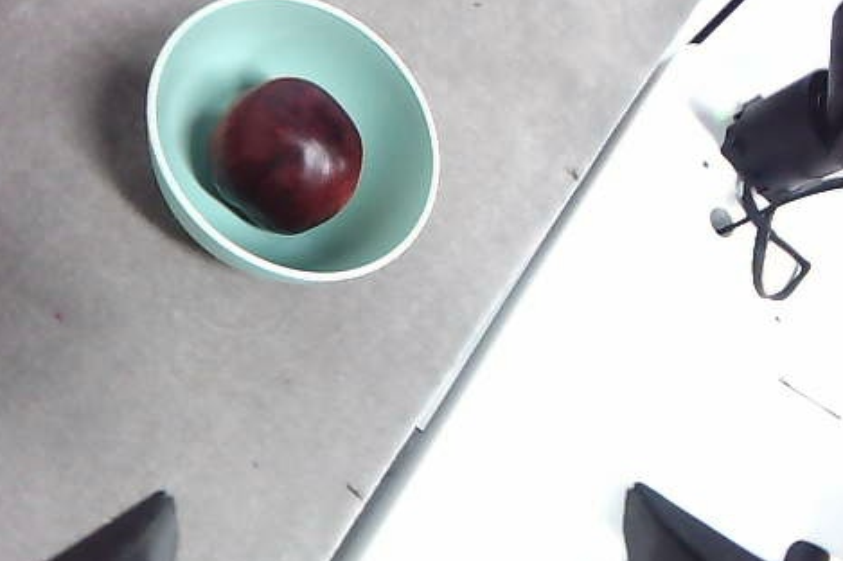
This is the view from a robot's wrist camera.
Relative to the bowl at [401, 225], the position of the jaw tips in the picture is lower.
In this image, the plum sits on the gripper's left.
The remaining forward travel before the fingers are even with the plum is 21 cm.
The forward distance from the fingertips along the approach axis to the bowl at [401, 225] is 23 cm.
